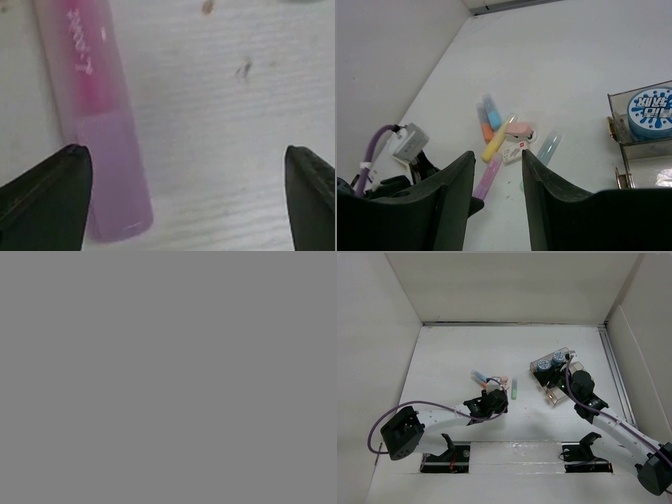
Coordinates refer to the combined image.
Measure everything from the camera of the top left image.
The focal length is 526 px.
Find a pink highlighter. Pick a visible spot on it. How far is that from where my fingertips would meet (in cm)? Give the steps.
Where the fingertips would meet: pixel (187, 156), depth ~ 14.9 cm
Pink highlighter: pixel (86, 70), depth ~ 17.3 cm
Ahead = object depth - fingertip depth = 17.3 - 14.9 = 2.4 cm
Right of the fingertips ~ -3.4 cm
Down from the fingertips ~ -2.6 cm
Distance = sqrt(ahead**2 + right**2 + down**2) = sqrt(2.4**2 + (-3.4)**2 + (-2.6)**2) = 4.9 cm
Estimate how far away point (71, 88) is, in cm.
17.3
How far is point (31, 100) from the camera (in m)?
0.181
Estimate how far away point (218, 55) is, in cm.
19.4
